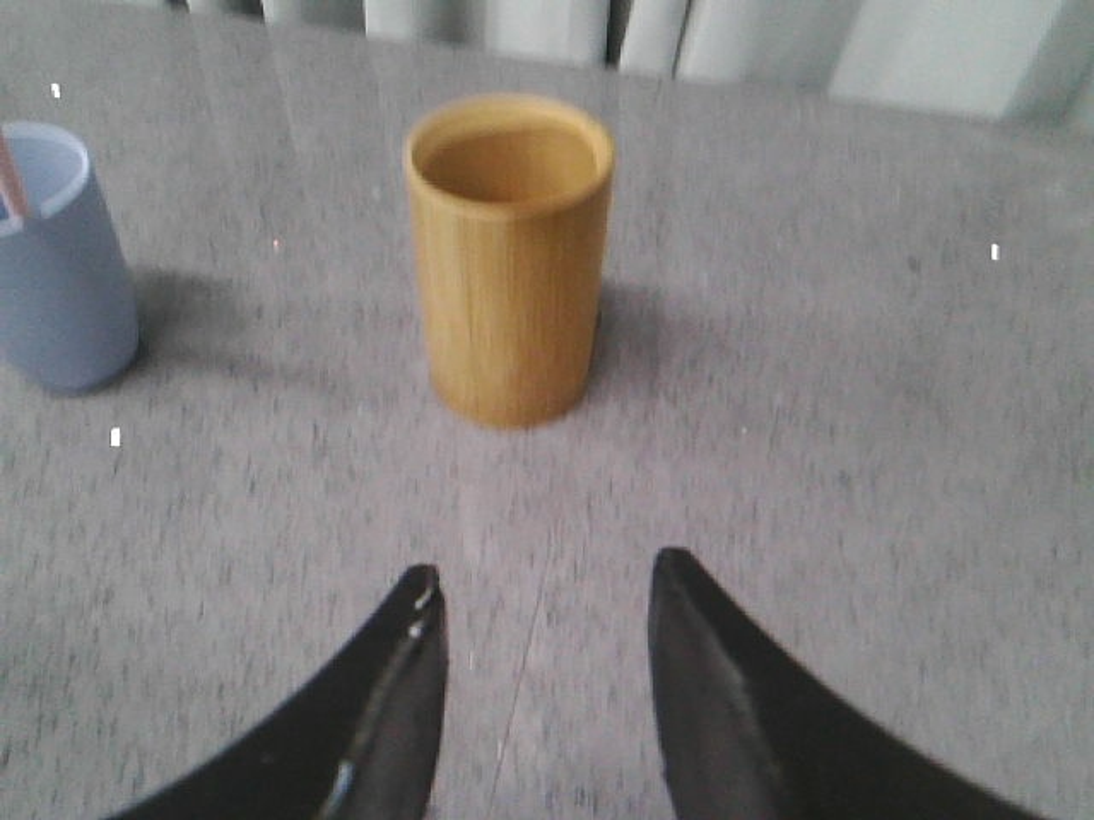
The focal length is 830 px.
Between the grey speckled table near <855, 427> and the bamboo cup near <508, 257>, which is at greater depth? the grey speckled table
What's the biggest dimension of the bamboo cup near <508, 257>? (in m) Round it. 0.14 m
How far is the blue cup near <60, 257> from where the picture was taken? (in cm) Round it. 34 cm
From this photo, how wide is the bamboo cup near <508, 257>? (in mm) 74 mm
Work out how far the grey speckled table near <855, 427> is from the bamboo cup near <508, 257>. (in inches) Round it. 8 in
